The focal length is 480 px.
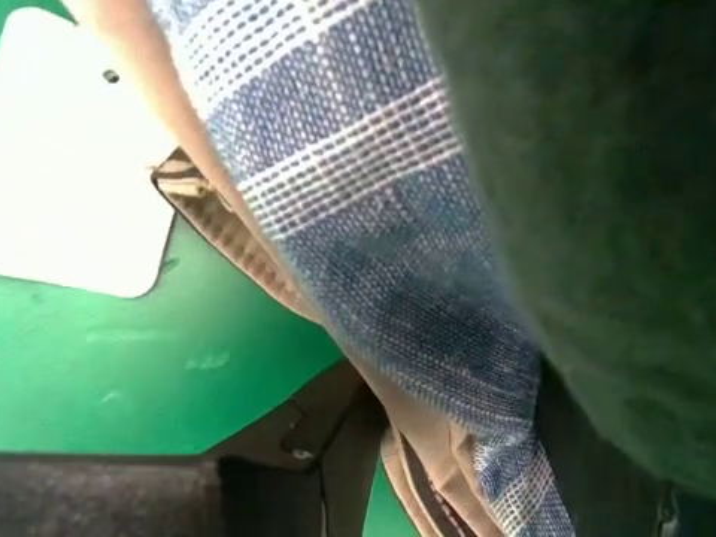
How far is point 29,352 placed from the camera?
0.099 meters

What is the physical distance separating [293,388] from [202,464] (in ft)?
0.236

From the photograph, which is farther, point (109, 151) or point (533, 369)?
point (109, 151)

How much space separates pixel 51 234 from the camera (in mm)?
103

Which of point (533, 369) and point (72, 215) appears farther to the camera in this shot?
point (72, 215)

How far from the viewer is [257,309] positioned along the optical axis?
107mm

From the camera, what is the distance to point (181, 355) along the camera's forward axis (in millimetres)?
103

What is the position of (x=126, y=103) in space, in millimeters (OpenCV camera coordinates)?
(-49, -35, 107)

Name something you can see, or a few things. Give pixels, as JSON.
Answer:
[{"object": "blue-white striped shirt", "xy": [352, 224]}]

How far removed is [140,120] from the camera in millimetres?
108

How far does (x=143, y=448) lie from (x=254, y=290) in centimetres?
3.9

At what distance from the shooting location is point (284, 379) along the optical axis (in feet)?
0.351

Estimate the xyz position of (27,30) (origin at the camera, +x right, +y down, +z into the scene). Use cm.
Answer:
(-6.8, -4.9, 10.6)

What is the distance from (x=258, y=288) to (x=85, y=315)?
3.4 centimetres

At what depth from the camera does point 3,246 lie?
10.2cm

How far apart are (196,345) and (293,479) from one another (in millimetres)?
61

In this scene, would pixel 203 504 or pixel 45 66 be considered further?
pixel 45 66

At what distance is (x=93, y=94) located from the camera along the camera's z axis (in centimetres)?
10.7
